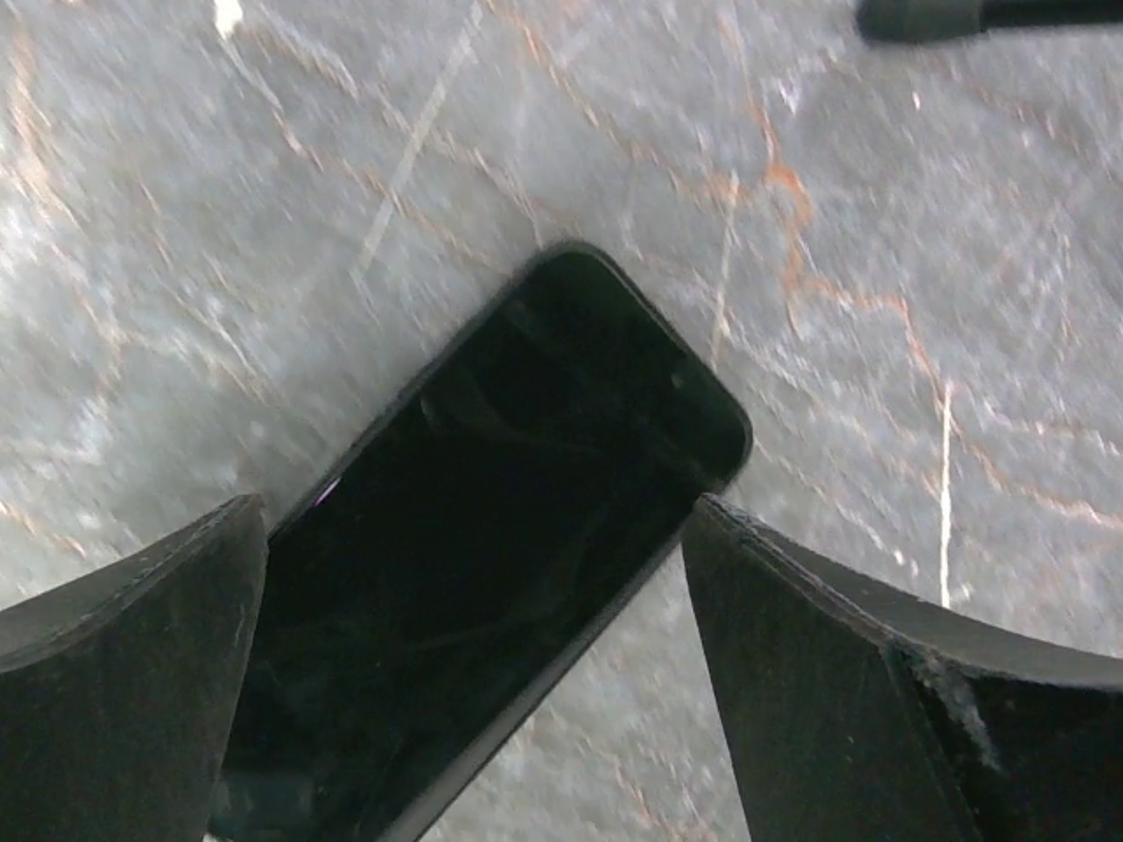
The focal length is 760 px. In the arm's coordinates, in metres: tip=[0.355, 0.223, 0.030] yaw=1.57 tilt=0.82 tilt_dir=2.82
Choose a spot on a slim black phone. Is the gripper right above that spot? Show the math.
Slim black phone: at (462, 553)
Spot straight below the gripper: (448, 491)
Error right in the image ≈ 0.003 m
Error up in the image ≈ -0.015 m
Image right, in the arm's axes = (cos(yaw), sin(yaw)) = (cos(1.57), sin(1.57)) = (0.001, 1.000)
Image up, in the arm's axes = (-sin(yaw), cos(yaw)) = (-1.000, 0.001)
Move = error right × image right + error up × image up = 0.003 × (0.001, 1.000) + (-0.015) × (-1.000, 0.001) = (0.015, 0.003) m
Target = tip + move = (0.355, 0.223) + (0.015, 0.003) = (0.370, 0.226) m
Length of the move = √(0.015² + 0.003²) = 0.015 m
Lined up (within 0.02 m)? 0.015 < 0.02, so yes
